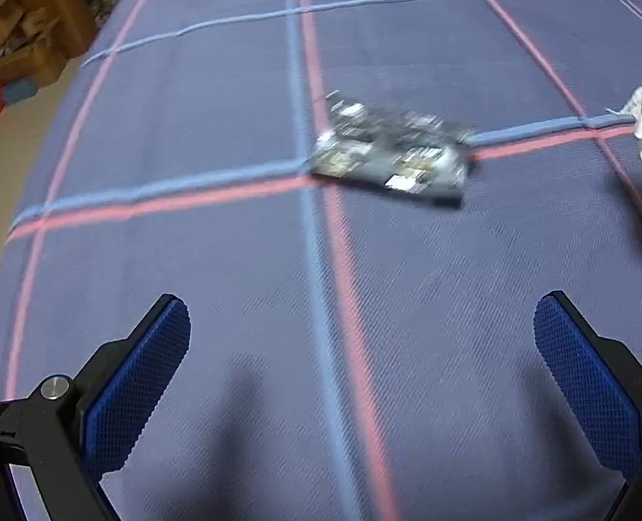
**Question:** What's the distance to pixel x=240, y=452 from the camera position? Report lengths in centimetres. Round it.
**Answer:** 14 cm

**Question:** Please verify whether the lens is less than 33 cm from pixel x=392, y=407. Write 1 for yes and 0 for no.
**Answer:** 1

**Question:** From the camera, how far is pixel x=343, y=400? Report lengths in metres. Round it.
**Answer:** 0.14 m

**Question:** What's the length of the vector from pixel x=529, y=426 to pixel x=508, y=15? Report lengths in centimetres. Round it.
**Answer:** 28 cm

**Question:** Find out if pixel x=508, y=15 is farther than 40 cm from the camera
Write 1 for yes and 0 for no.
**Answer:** 0

